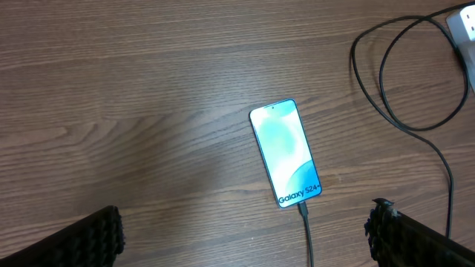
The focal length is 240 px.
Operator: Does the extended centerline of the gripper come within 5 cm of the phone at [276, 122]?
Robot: no
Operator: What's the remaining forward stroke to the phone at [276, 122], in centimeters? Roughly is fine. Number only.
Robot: 27
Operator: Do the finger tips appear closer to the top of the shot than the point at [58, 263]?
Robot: yes
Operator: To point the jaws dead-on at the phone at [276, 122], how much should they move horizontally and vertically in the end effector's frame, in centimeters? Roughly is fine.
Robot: right: 6 / down: 7
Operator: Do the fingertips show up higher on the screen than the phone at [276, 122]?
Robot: no
